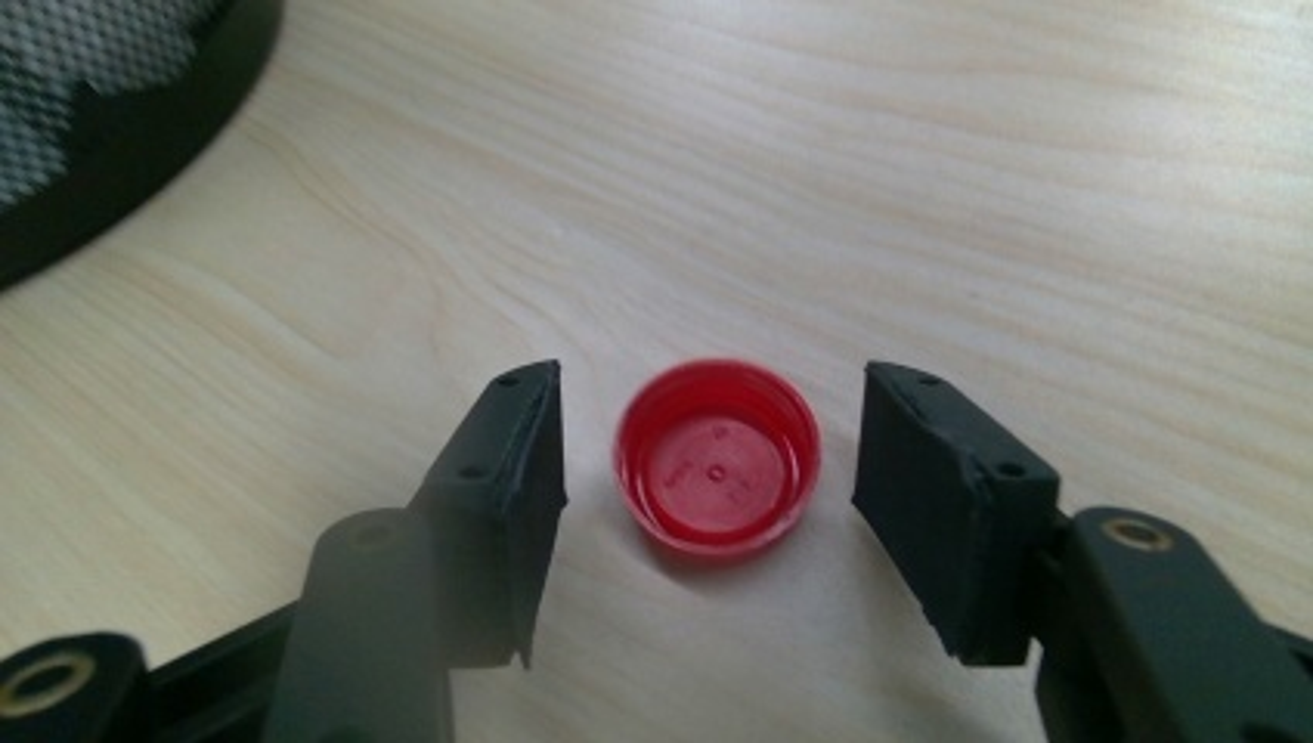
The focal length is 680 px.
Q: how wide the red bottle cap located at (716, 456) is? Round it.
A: 0.03 m
